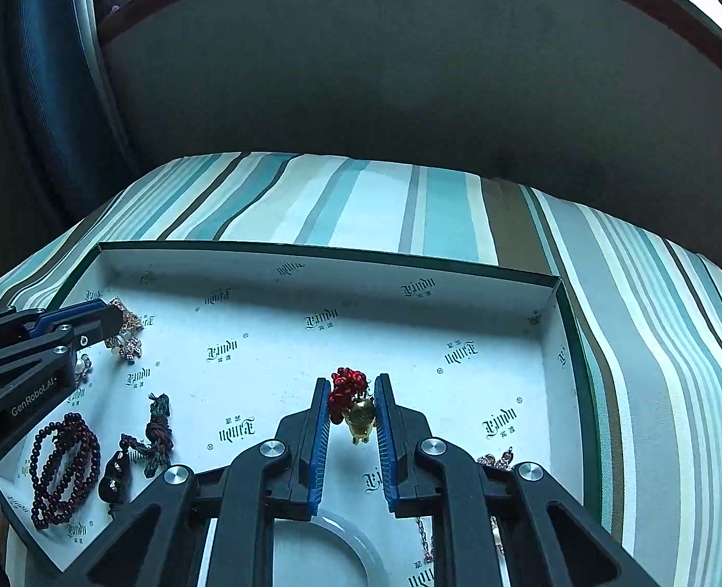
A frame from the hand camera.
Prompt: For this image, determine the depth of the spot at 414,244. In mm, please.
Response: 224 mm.

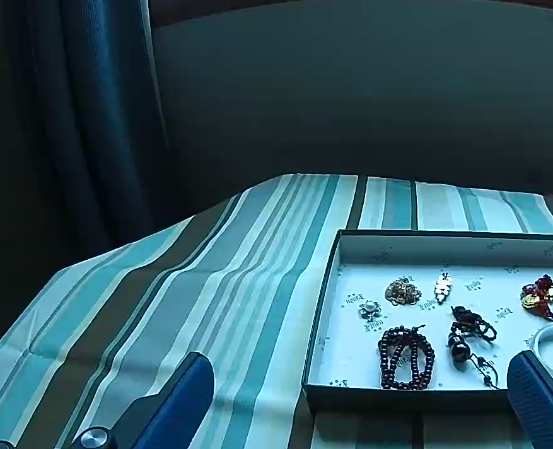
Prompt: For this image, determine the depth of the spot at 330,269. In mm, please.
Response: 380 mm.

